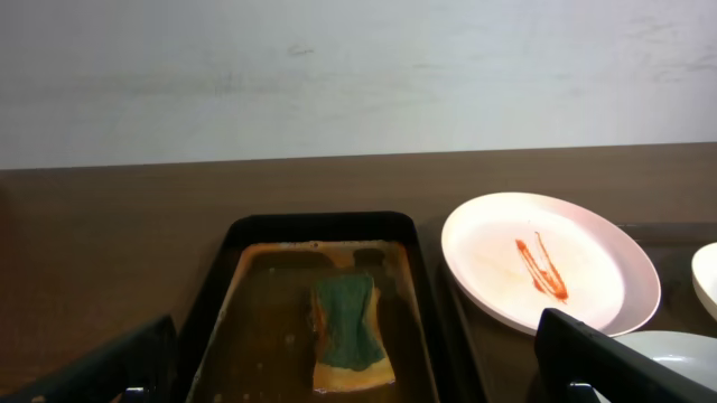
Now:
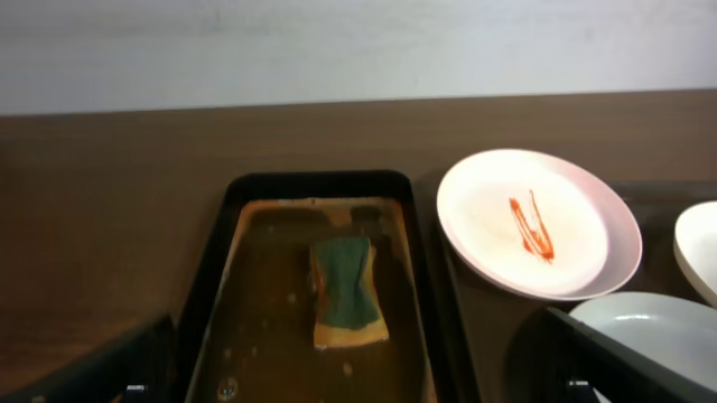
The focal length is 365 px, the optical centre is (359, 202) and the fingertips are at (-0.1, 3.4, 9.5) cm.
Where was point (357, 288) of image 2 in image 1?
[361, 326]
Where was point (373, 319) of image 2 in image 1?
[378, 358]
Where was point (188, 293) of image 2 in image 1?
[181, 332]
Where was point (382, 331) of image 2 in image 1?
[388, 374]
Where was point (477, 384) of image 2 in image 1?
out of view
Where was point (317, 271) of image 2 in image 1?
[318, 309]
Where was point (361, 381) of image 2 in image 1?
out of view
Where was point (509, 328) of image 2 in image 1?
[526, 375]
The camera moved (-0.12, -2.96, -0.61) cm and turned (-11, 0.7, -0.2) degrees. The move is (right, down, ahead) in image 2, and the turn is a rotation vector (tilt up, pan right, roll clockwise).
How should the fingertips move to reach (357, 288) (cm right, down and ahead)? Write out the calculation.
Same point in image 1: (361, 326)
Lens distortion: small
Without the rotation = (361, 326) rotated by (11, -0.7, 0.2) degrees = (356, 252)
Parallax in y = 252 - 288 = -36 px
Pixels from centre = 252 - 202 = 50 px
Depth = (focal length × move down - pixels from centre × move ahead) / parallax = (365 × (-2.96) - 50 × (-0.61)) / (-36) = (-1080.4 - (-30.5)) / (-36) = -1049.9 / (-36) = 29.2 cm
Right of the camera = (x - centre x) × depth / focal length = (357 - 359) × 29.2 / 365 = -0.2 cm
Down from the camera = (y - centre y) × depth / focal length = (288 - 202) × 29.2 / 365 = 6.9 cm
Offset = (right, down, depth) - fingertips = (-0.2, 6.9, 29.2) - (-0.1, 3.4, 9.5) = (-0.1, 3.5, 19.7) cm
Is that point where the fingertips would close? no
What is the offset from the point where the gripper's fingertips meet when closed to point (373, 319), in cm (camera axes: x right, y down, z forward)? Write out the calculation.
Same point in image 1: (378, 358)
Lens distortion: small
Without the rotation = (378, 358) rotated by (11, -0.7, 0.2) degrees = (372, 281)
Parallax in y = 281 - 319 = -38 px
Pixels from centre = 281 - 202 = 79 px
Depth = (focal length × move down - pixels from centre × move ahead) / parallax = (365 × (-2.96) - 79 × (-0.61)) / (-38) = (-1080.4 - (-48.19)) / (-38) = -1032.21 / (-38) = 27.2 cm
Right of the camera = (x - centre x) × depth / focal length = (373 - 359) × 27.2 / 365 = 1.0 cm
Down from the camera = (y - centre y) × depth / focal length = (319 - 202) × 27.2 / 365 = 8.7 cm
Offset = (right, down, depth) - fingertips = (1.0, 8.7, 27.2) - (-0.1, 3.4, 9.5) = (1.1, 5.3, 17.7) cm
Is that point where the fingertips would close? no
